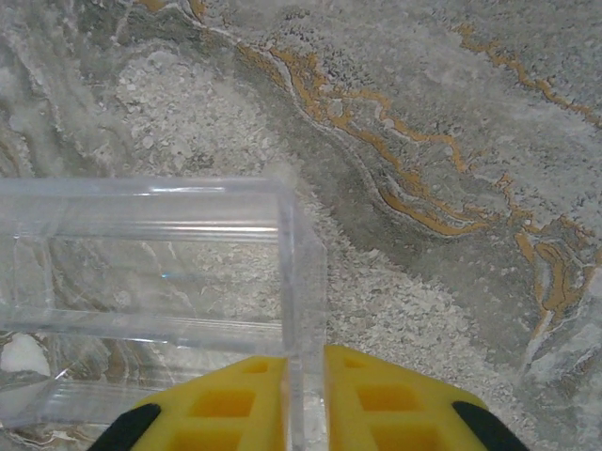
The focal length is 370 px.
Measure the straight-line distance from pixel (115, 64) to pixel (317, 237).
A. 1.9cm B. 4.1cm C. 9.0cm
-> C
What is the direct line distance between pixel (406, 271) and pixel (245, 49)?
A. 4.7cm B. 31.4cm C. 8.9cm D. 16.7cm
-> C
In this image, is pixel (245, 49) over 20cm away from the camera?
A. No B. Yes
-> A
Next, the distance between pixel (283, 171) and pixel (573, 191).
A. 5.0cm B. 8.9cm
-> B
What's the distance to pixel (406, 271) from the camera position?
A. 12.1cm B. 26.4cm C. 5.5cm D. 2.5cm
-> A
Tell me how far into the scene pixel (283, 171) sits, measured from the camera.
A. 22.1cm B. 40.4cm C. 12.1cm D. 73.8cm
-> C
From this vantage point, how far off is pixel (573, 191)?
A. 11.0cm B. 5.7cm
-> A
